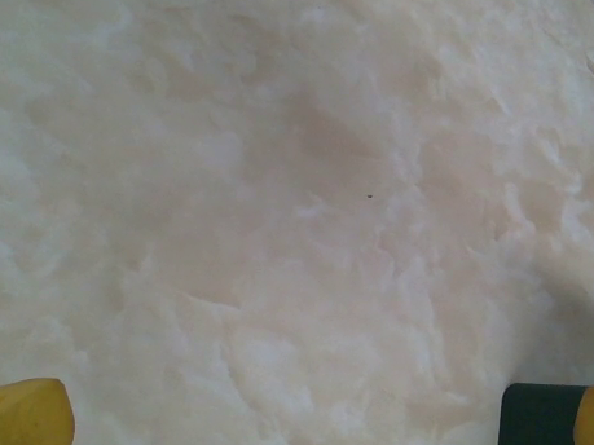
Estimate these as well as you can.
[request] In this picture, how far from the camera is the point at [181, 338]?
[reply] 20.1 cm
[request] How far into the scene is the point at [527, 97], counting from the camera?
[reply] 32.7 cm
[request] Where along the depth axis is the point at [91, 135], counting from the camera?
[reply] 20.5 cm
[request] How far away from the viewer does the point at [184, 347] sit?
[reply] 20.0 cm
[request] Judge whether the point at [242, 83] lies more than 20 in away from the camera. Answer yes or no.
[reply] No
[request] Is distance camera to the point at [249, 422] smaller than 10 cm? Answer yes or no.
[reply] No
